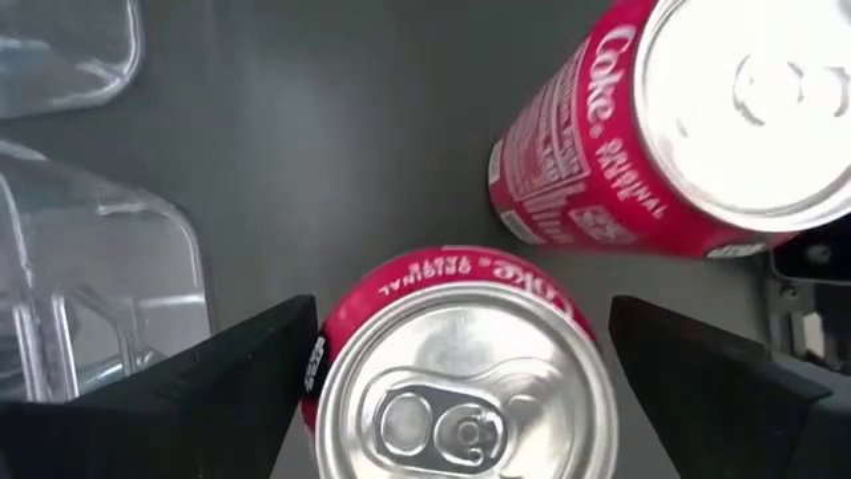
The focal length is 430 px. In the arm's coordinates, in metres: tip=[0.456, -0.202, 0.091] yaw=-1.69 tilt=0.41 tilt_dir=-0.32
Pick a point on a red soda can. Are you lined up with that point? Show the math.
Red soda can: pixel (452, 387)
Spot straight below the gripper: (469, 319)
Offset right in the image ≈ -0.010 m
Offset up in the image ≈ -0.006 m
Image right, in the arm's axes = (cos(yaw), sin(yaw)) = (cos(-1.69), sin(-1.69)) = (-0.119, -0.993)
Image up, in the arm's axes = (-sin(yaw), cos(yaw)) = (0.993, -0.119)
Move = offset right × image right + offset up × image up = -0.010 × (-0.119, -0.993) + (-0.006) × (0.993, -0.119) = (-0.005, 0.011) m
Target = tip + move = (0.456, -0.202) + (-0.005, 0.011) = (0.451, -0.191) m
Length of the move = √((-0.005)² + 0.011²) = 0.012 m
Lined up (within 0.02 m)? 0.012 < 0.02, so yes
